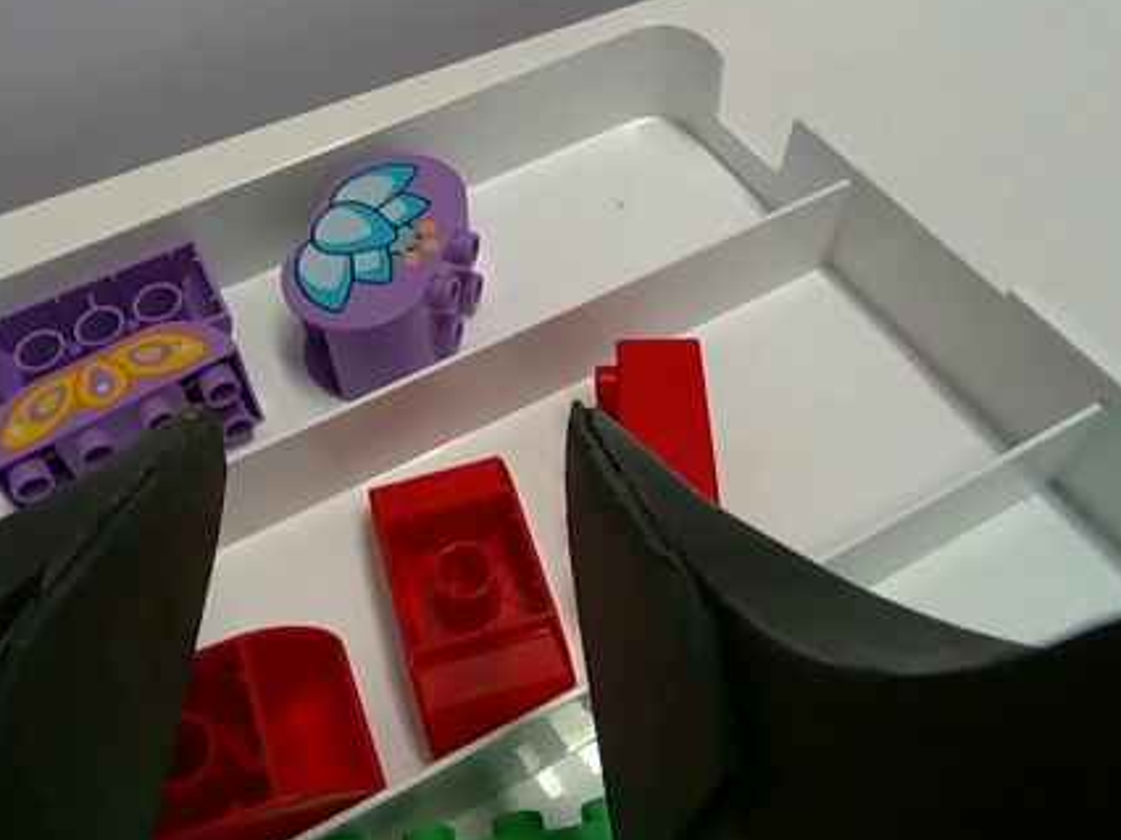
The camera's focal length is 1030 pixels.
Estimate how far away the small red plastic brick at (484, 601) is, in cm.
21.9
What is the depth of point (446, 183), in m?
0.28
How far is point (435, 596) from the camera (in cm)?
21.8
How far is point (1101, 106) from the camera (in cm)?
32.2
